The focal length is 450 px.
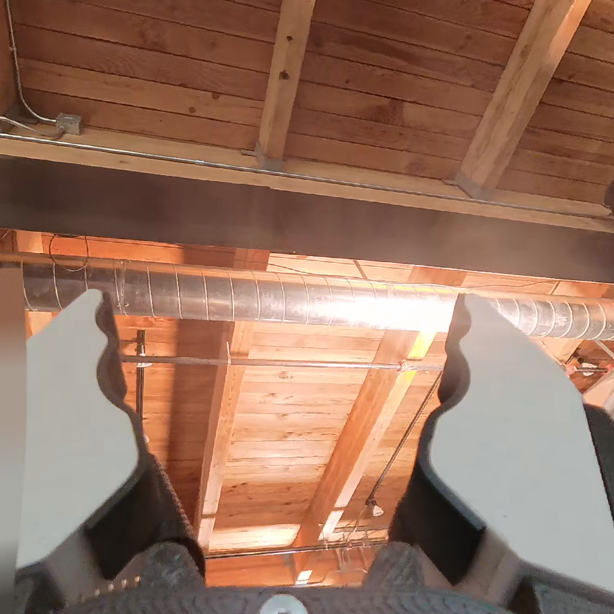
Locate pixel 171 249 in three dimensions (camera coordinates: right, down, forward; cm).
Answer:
(-83.1, -34.9, 266.6)

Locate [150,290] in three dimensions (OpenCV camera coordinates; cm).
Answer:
(-70.0, -7.2, 194.5)

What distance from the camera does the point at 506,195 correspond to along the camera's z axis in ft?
9.541

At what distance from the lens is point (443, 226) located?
220.4 cm

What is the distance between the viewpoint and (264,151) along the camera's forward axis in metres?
2.224

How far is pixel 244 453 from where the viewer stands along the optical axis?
4.121 m

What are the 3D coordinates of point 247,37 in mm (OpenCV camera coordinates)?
(-292, -1275, 2131)

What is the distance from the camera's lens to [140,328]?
3.006 m

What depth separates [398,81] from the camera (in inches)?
94.98

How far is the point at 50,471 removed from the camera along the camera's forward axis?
0.068 metres

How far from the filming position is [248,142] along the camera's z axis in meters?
2.440

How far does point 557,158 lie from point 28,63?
2989 mm

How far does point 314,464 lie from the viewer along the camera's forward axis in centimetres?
444.8
